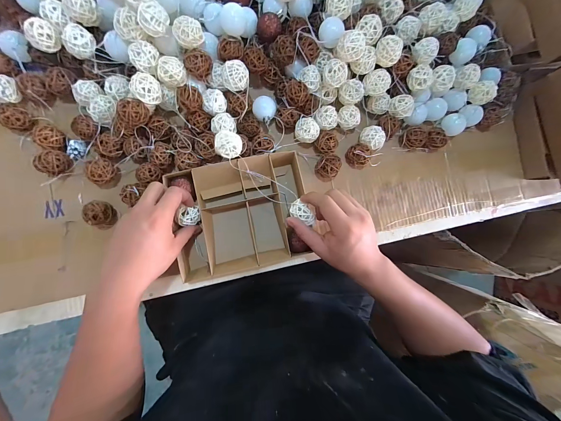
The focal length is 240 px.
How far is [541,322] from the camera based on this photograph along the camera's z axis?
57.4 cm

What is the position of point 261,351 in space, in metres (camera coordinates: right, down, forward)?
(-0.027, 0.200, 0.343)

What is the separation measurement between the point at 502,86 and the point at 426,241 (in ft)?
1.708

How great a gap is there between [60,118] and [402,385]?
620 millimetres

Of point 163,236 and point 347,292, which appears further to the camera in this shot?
point 347,292

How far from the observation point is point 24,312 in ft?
1.174

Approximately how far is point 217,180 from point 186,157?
0.184 ft

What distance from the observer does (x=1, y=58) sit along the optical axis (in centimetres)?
35.3

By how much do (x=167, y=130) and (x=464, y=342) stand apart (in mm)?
537

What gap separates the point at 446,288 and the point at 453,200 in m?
0.434

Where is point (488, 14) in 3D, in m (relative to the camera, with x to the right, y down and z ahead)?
(0.397, -0.373, 0.461)

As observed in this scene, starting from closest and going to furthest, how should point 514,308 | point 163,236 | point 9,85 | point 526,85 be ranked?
point 163,236
point 9,85
point 526,85
point 514,308

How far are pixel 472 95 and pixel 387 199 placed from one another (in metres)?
0.235

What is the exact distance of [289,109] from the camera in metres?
0.388

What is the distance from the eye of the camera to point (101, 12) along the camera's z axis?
345mm

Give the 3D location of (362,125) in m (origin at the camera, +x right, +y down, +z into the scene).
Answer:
(0.149, -0.154, 0.441)

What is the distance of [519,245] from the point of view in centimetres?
76.0

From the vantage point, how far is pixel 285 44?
1.197 feet

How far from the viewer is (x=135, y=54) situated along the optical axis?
0.336m

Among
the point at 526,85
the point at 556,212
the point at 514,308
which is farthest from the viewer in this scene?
the point at 556,212

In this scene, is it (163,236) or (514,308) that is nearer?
(163,236)

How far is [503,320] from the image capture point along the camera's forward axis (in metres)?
0.547

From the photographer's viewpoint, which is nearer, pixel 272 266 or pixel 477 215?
pixel 272 266
